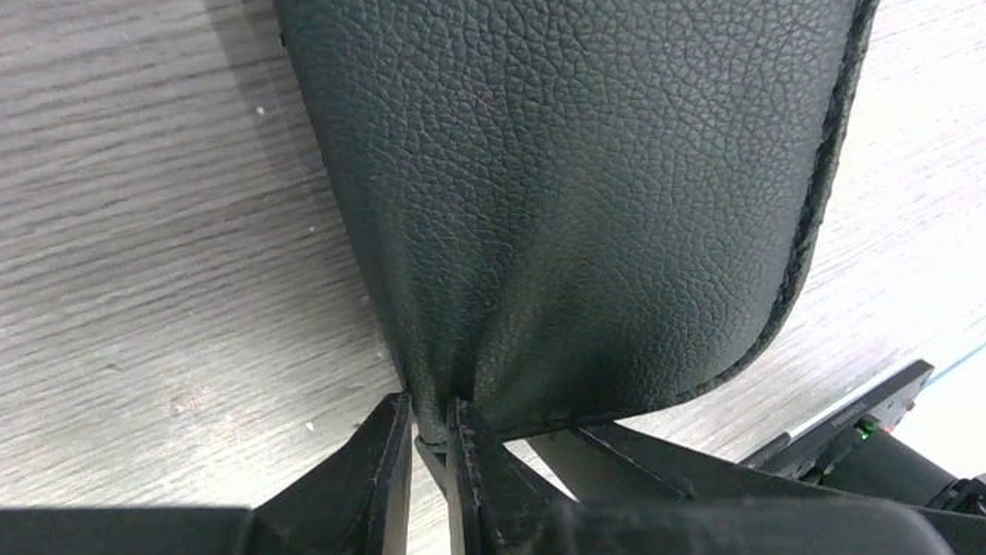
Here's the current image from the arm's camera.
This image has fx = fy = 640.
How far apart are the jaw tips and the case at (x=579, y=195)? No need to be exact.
It measures 59 mm.
